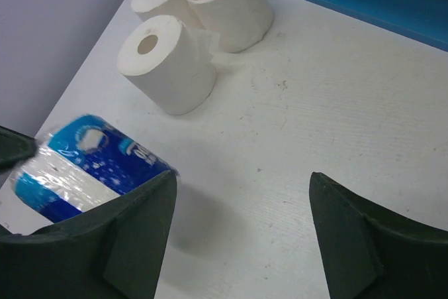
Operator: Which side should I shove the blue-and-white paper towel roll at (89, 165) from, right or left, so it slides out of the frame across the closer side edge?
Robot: right
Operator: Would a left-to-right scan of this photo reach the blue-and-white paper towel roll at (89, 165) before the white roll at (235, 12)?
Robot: yes
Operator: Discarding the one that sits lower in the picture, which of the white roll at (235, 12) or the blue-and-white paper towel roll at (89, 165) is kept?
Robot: the white roll
